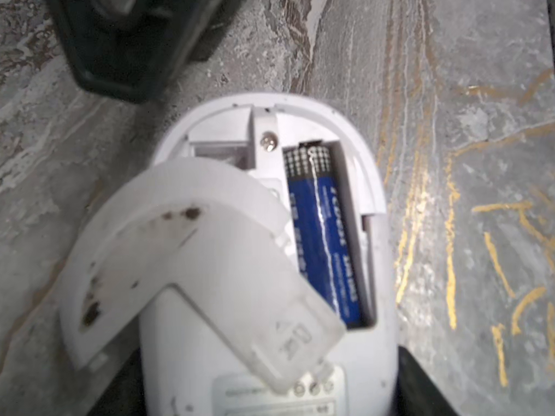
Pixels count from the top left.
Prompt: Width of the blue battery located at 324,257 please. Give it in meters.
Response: 0.012 m

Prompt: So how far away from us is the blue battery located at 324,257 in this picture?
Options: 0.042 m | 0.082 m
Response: 0.082 m

